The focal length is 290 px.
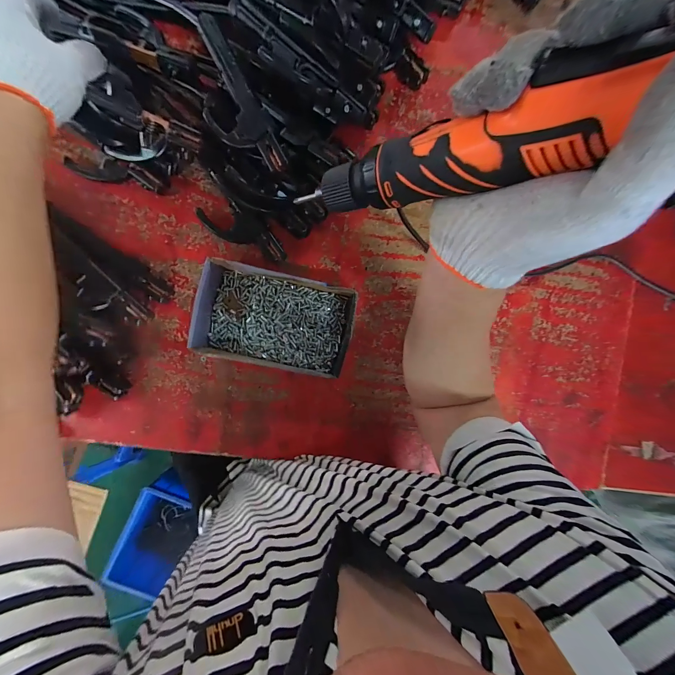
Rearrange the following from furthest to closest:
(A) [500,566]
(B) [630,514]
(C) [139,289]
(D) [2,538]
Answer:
(B) [630,514]
(C) [139,289]
(A) [500,566]
(D) [2,538]

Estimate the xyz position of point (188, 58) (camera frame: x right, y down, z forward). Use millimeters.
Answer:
(-187, -351, 369)

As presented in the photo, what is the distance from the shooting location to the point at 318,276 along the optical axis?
1.434 ft

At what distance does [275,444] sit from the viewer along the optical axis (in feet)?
1.43

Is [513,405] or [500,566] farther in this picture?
[513,405]

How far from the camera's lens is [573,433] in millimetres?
472

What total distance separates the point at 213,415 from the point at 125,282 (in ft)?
0.70

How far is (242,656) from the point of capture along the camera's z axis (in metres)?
0.17

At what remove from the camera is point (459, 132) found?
154 millimetres

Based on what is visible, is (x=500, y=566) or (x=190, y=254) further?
(x=190, y=254)

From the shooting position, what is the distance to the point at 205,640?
177 mm

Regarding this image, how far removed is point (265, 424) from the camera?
1.427ft

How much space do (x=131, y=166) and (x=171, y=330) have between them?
8.78 inches

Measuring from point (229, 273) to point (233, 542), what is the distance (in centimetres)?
32.0

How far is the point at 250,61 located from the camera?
14.51 inches

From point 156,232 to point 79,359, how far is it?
0.20 metres

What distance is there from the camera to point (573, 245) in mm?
139

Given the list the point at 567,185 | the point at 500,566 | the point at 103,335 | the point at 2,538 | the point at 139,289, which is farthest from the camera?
the point at 139,289

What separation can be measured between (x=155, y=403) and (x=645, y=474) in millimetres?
816

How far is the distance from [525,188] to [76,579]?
0.33m

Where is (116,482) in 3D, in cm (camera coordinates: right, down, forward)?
(-84.4, 55.4, 112.1)

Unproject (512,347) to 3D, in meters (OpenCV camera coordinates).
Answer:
(0.271, 0.015, 0.456)

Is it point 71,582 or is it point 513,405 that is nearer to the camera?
point 71,582
